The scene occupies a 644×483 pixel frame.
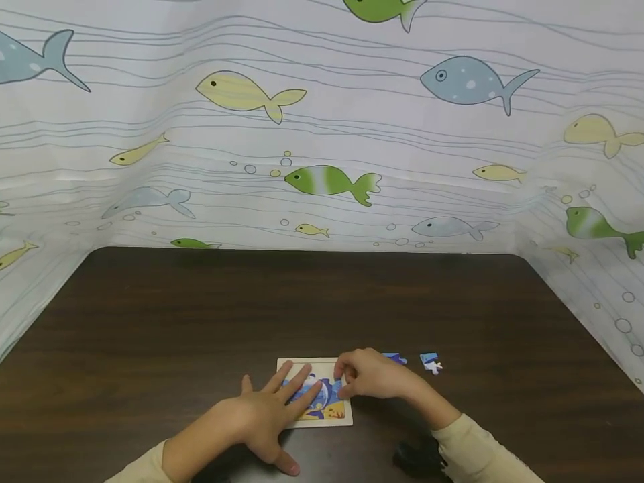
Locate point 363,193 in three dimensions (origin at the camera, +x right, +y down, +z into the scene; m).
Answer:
(0.076, -0.098, 0.573)

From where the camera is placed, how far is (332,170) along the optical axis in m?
0.548

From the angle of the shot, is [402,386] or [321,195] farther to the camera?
[321,195]

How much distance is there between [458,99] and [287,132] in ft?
0.854

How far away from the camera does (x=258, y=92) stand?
1.398 ft

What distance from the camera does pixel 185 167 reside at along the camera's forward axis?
525 millimetres

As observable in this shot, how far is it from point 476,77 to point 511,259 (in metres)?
0.545

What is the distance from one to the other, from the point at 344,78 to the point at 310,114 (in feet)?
0.235

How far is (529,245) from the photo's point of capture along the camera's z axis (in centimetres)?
70.4

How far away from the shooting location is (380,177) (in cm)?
55.4

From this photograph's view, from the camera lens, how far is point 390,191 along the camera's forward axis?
571 millimetres

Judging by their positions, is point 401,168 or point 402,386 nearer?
point 402,386

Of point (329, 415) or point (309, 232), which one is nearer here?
point (329, 415)

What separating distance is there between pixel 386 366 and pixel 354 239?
0.311m

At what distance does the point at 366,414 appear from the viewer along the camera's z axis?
0.446 m

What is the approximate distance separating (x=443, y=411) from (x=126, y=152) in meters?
0.560

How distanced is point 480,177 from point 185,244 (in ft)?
1.952

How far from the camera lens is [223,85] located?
425 mm

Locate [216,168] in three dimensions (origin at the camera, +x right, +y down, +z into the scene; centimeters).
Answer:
(-17.7, -13.7, 52.6)

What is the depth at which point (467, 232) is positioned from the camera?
0.640 metres

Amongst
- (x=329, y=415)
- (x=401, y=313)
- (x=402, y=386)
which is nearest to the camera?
(x=402, y=386)

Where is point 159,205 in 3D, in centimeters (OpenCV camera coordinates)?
(-30.7, -7.6, 59.4)

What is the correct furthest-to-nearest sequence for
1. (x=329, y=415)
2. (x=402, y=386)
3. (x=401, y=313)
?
(x=401, y=313), (x=329, y=415), (x=402, y=386)
